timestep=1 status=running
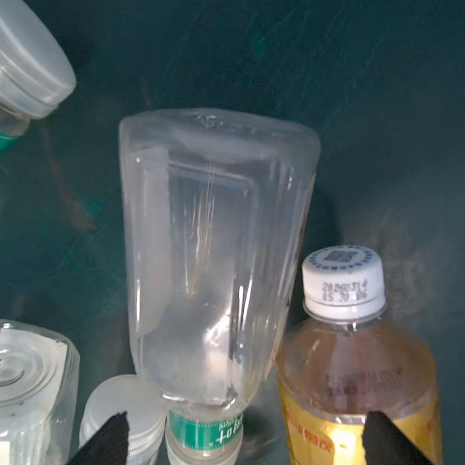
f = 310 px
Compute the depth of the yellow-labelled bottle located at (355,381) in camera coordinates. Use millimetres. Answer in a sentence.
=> As far as I can tell, the yellow-labelled bottle located at (355,381) is 114 mm from the camera.
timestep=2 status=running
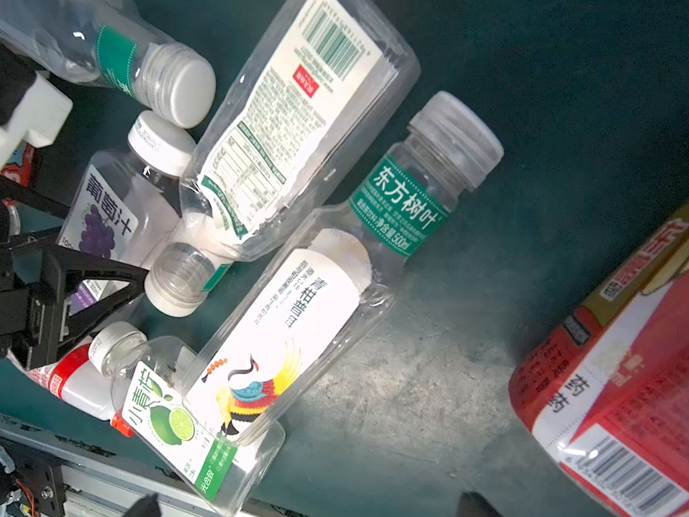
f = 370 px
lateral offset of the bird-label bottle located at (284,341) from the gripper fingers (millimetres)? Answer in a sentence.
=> Laterally, the bird-label bottle located at (284,341) lies away from the gripper tips by 6 mm to the left.
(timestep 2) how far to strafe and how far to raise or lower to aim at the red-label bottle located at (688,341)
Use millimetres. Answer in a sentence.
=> Lining the jaws up with the red-label bottle located at (688,341) requires a translation of 124 mm to the right and 23 mm up.
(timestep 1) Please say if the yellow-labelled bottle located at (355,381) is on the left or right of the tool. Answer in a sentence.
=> The side of the gripper that the yellow-labelled bottle located at (355,381) is on is the right.
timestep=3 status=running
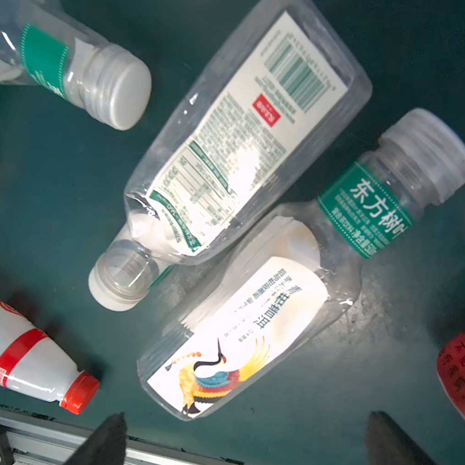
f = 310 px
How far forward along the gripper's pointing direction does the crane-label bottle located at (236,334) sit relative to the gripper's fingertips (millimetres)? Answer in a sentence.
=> In the pointing direction, the distance still to close between the jaws and the crane-label bottle located at (236,334) is 63 mm.
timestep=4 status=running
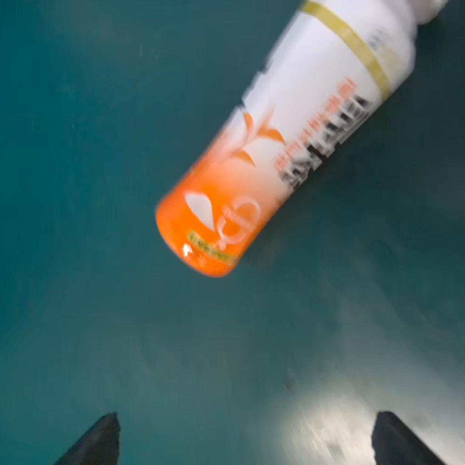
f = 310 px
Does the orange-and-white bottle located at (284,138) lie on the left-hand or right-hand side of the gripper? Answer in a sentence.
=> For alignment with the orange-and-white bottle located at (284,138), the direction of travel is right.
